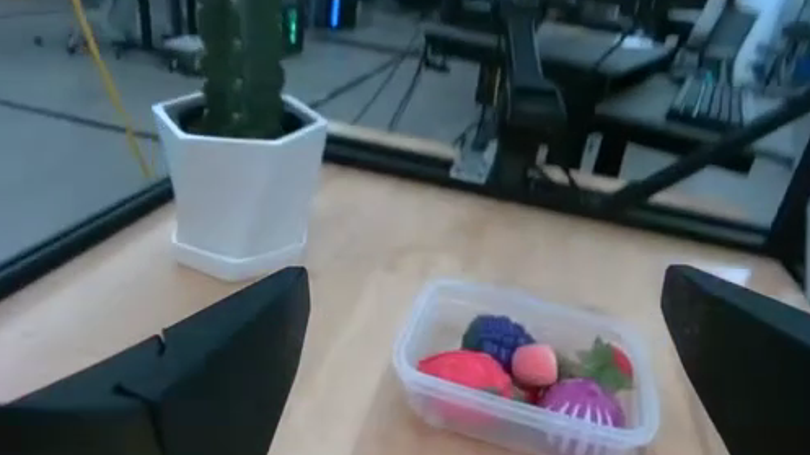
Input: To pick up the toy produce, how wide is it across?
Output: about 31 millimeters
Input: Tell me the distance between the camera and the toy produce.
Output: about 362 millimeters
